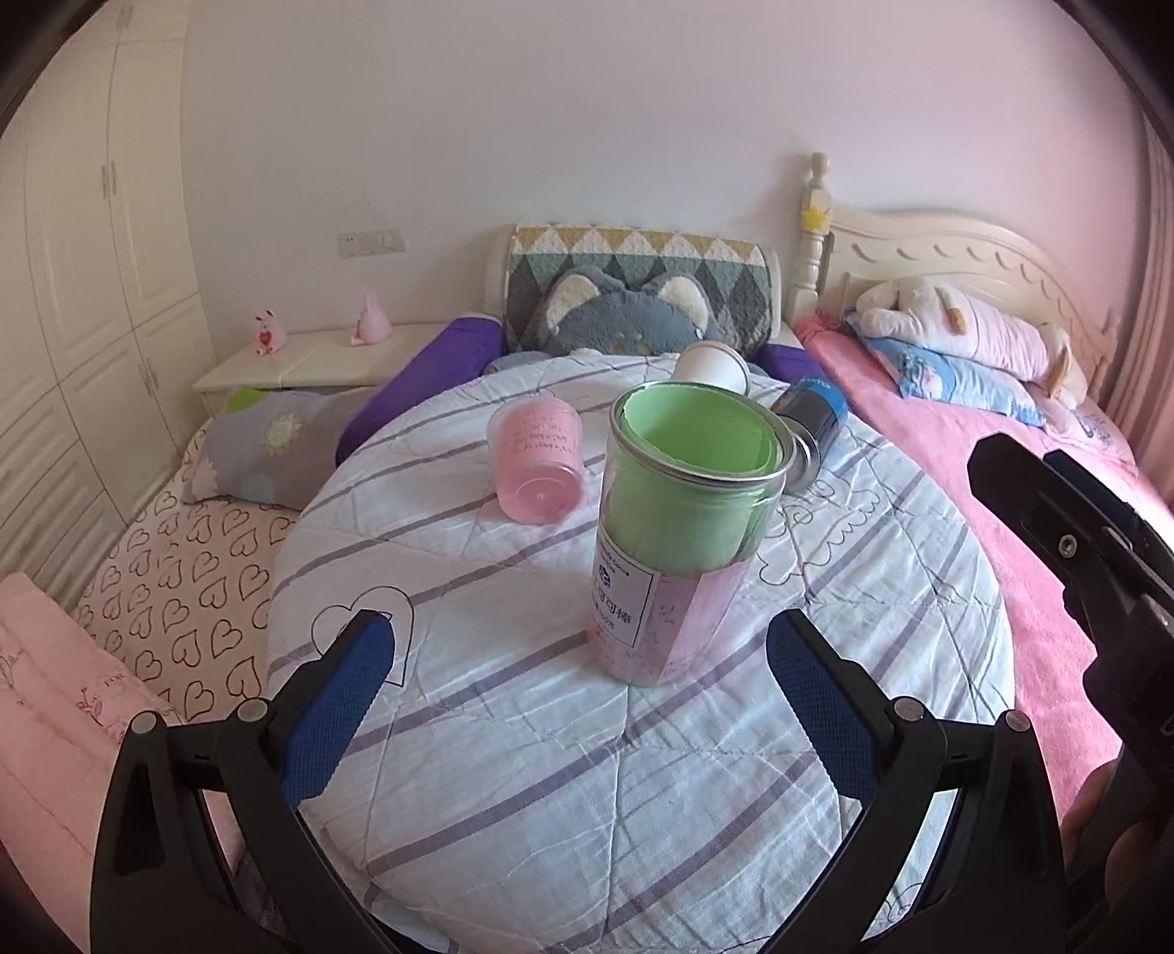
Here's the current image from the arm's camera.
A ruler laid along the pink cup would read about 8.7 centimetres.
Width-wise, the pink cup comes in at 5.7 centimetres.
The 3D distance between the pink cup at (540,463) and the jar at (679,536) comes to 13.7 centimetres.
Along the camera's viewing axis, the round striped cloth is 16.9 centimetres out.
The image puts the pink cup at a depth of 26.8 centimetres.
